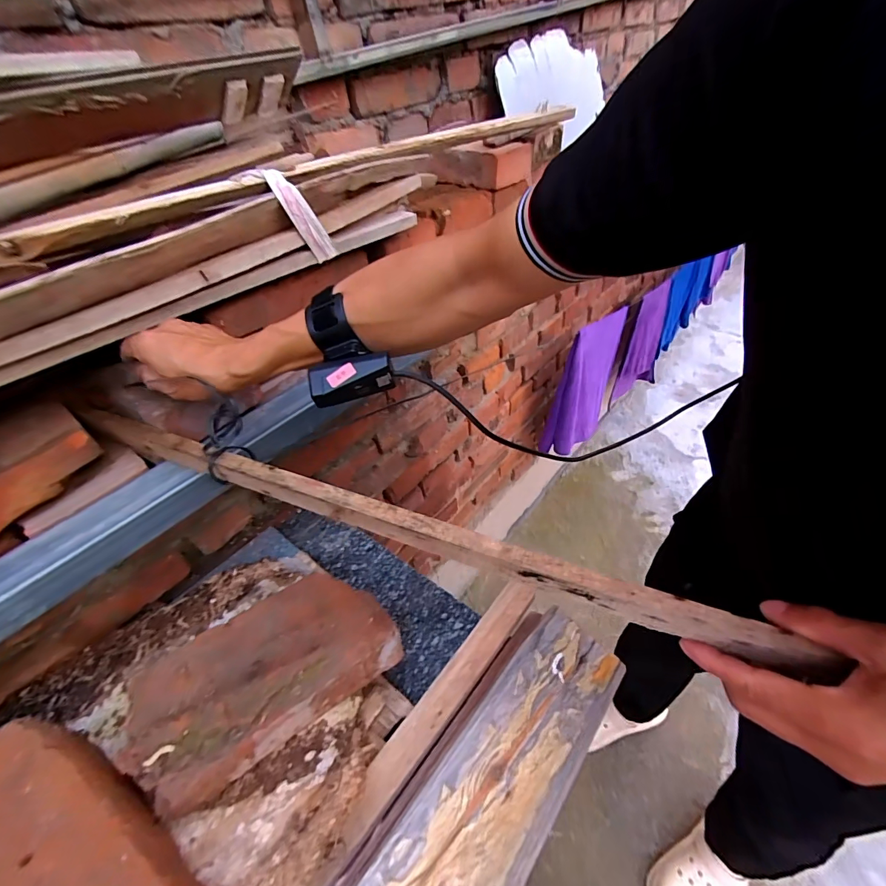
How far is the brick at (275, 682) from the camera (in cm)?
37.6
